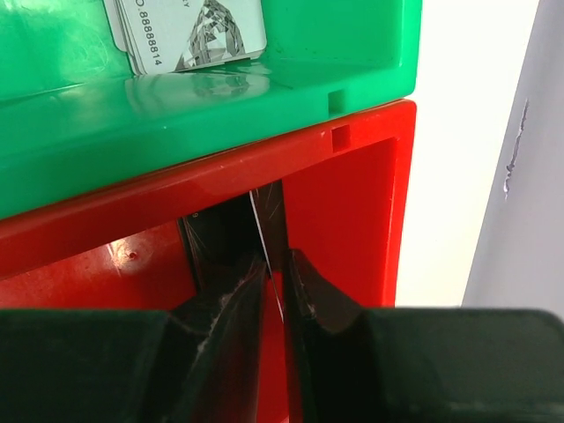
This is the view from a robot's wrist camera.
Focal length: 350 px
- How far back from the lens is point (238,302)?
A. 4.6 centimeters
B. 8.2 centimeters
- B
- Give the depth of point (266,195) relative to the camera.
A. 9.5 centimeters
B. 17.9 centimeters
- B
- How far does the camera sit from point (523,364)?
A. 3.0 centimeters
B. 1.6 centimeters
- A
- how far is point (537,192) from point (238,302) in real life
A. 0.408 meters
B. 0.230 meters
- A
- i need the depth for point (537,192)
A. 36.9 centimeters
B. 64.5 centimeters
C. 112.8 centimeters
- A
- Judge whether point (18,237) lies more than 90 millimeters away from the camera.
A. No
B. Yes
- A
